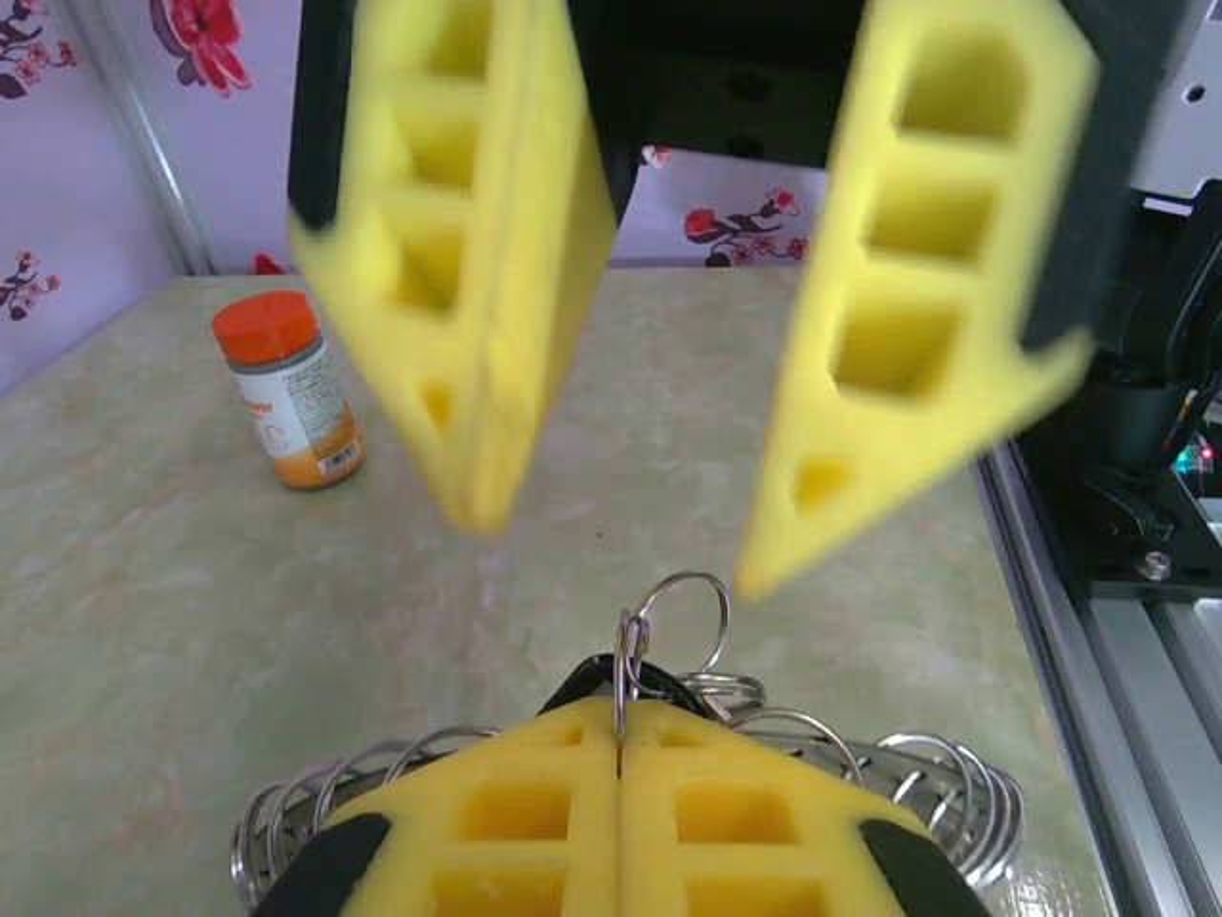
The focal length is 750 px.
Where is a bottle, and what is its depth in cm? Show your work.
Pixel: (270, 335)
Endpoints: (252, 296), (332, 482)
Span in the image = √((332 − 252)² + (482 − 296)²) = 202 px
Actual span ≈ 11.4 cm
Depth = focal length × actual span ÷ span in the image = 750 × 11.4 ÷ 202 = 42.3 cm
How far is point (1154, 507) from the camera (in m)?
0.359
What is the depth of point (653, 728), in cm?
8.2
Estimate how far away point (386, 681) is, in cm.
33.6
